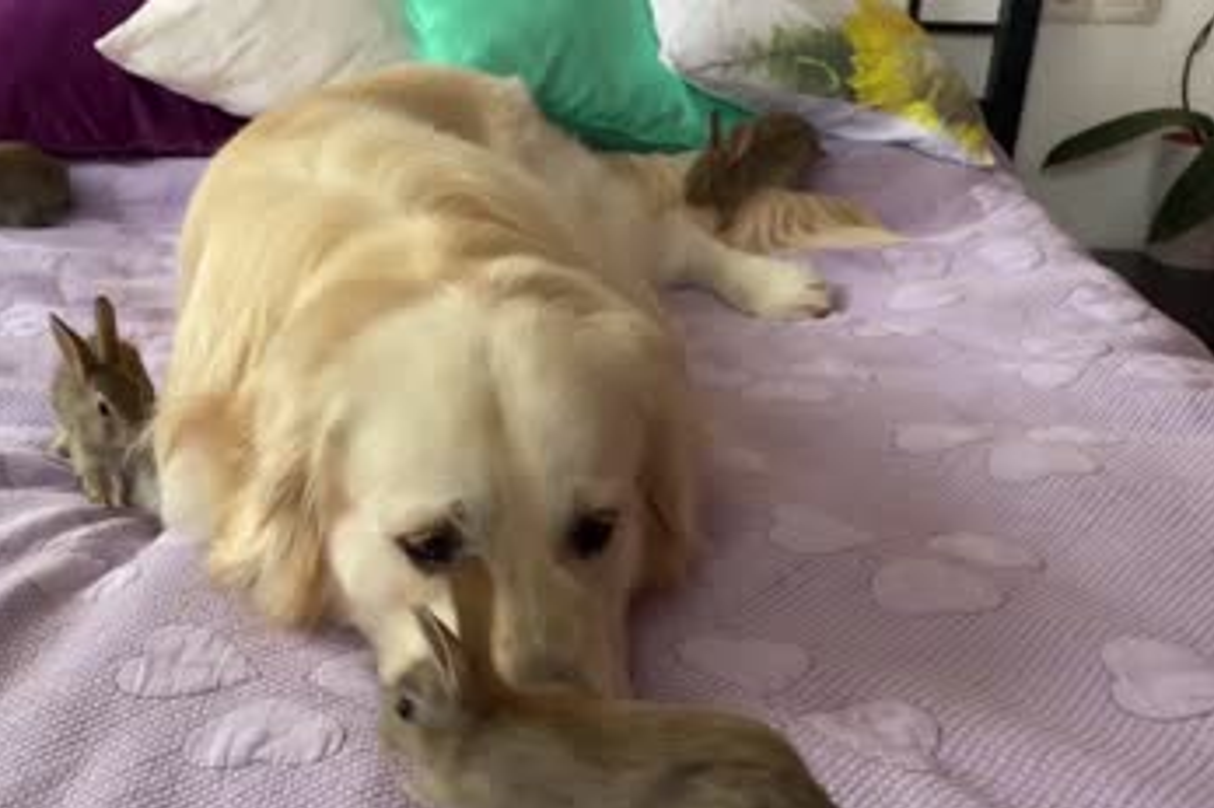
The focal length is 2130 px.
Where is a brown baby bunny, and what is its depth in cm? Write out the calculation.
Location: (103, 407)
Edge pixels: (96, 302), (113, 505)
Size in pixels = √((113 − 96)² + (505 − 302)²) = 204 px
Actual size ≈ 15.7 cm
Depth = focal length × actual size ÷ size in pixels = 2130 × 15.7 ÷ 204 = 163.9 cm
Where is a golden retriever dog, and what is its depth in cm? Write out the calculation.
Location: (446, 369)
Edge pixels: (264, 117), (627, 683)
Size in pixels = √((627 − 264)² + (683 − 117)²) = 672 px
Actual size ≈ 47.2 cm
Depth = focal length × actual size ÷ size in pixels = 2130 × 47.2 ÷ 672 = 149.6 cm
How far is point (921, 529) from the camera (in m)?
1.563
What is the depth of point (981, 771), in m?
1.301
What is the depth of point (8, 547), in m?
1.521
